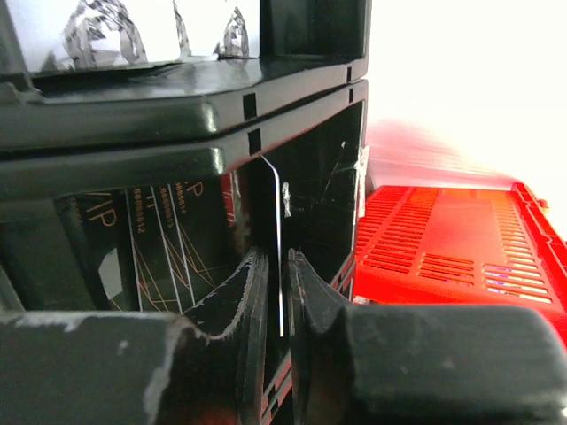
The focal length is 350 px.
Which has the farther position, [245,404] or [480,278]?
[480,278]

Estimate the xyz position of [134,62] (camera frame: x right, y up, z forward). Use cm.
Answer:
(-4.9, 5.0, 11.3)

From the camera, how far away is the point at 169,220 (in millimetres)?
151

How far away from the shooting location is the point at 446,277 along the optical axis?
285 mm

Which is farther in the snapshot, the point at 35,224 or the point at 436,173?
the point at 436,173

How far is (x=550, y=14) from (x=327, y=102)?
11.50 inches

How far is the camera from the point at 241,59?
0.17m

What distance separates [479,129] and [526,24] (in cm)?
15.4

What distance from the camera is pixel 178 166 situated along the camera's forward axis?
0.08 metres

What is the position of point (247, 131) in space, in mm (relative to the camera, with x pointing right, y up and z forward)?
(-10, 23, 95)

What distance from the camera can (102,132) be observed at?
78 mm

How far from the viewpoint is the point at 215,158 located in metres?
0.09

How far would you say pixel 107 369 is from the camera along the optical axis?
0.03 meters

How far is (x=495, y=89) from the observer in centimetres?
37.8

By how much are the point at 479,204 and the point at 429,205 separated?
6.9cm

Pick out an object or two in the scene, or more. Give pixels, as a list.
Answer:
- thin card [279, 232]

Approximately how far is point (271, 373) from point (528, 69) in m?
0.38

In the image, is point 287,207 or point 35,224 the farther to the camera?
point 287,207
